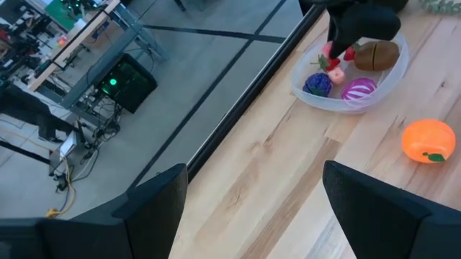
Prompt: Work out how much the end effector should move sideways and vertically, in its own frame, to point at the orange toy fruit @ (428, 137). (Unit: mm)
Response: Right 225 mm; down 45 mm.

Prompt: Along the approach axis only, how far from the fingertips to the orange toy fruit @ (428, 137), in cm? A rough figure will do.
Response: 16 cm.

